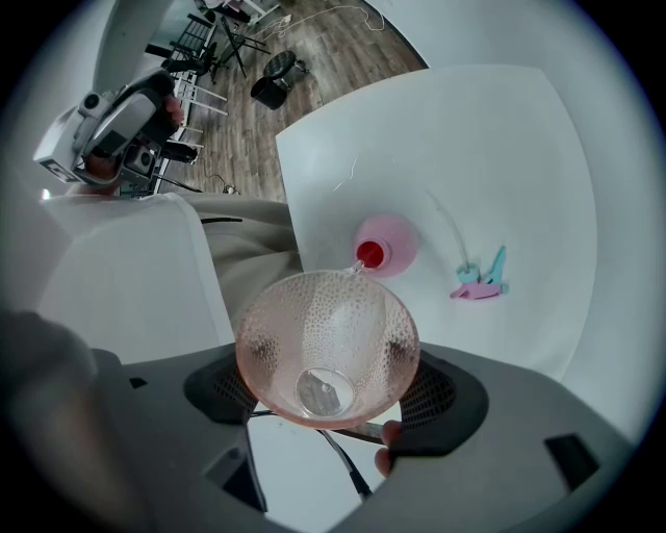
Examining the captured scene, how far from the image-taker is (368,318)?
0.235 feet

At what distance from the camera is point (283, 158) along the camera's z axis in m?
0.308

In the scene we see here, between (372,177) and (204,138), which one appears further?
(204,138)

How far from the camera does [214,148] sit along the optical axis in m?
1.572

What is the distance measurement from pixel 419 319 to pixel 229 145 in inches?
92.42

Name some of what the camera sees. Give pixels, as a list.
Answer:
- clear pink dimpled cup (313, 334)
- round pink container (380, 249)

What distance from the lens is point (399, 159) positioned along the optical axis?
0.218 meters

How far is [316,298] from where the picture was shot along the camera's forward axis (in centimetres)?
7.5

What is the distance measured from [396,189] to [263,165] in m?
1.513

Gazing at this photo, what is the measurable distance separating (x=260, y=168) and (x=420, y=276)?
5.342ft

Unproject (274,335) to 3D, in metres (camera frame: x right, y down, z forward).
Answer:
(-0.027, 0.035, 0.071)

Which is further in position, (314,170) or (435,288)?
(314,170)

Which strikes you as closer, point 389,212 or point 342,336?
point 342,336

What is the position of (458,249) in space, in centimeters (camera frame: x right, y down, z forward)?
(19.7, -2.1, 20.6)

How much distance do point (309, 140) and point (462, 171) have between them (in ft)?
0.927

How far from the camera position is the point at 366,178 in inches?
9.73

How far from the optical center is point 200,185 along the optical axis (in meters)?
1.834

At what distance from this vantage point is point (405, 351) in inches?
2.40
